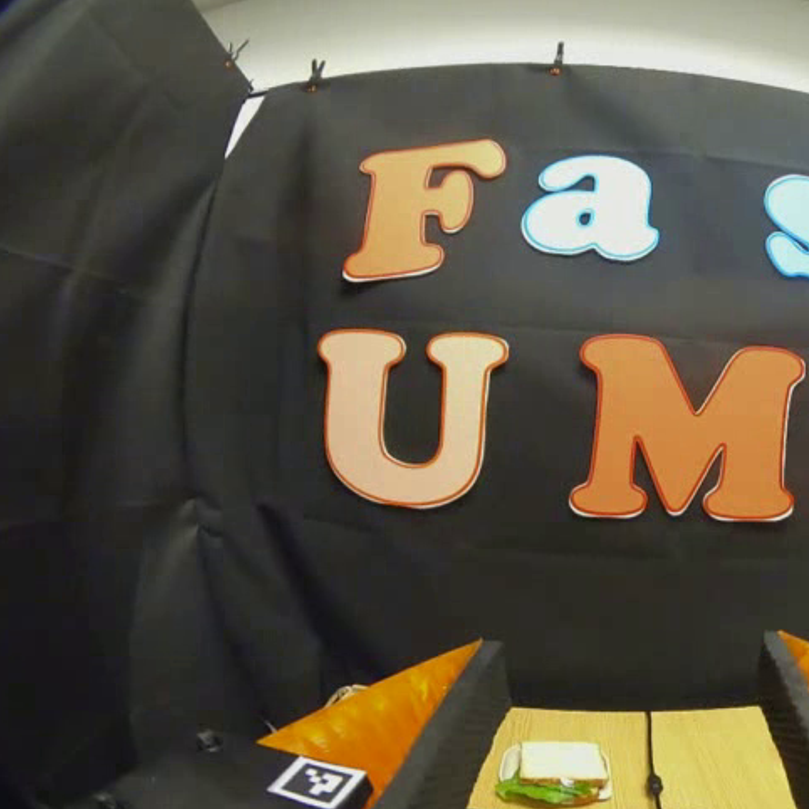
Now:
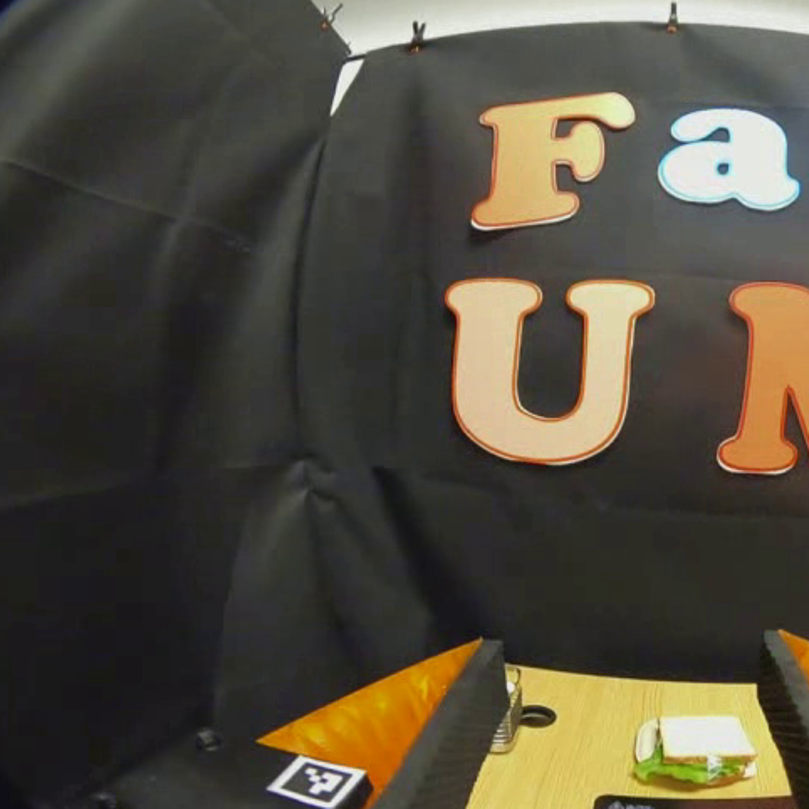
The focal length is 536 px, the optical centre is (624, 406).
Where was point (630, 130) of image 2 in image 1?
[499, 178]
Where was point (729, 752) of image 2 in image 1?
[583, 775]
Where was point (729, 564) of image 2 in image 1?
[583, 601]
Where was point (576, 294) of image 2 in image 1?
[436, 347]
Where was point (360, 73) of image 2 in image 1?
[258, 111]
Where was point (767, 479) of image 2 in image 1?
[619, 522]
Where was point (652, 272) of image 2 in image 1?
[509, 325]
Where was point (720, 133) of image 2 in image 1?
[586, 181]
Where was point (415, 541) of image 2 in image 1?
[296, 577]
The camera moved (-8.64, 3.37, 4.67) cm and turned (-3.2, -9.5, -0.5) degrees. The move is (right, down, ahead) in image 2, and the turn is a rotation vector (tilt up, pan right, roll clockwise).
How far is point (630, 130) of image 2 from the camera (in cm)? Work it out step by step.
Same point in image 1: (499, 178)
Lens distortion: too large to triangulate
Estimated depth: about 84.2 cm
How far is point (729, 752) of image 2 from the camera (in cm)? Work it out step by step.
Same point in image 1: (583, 775)
Lens distortion: too large to triangulate
Estimated depth: about 47.6 cm
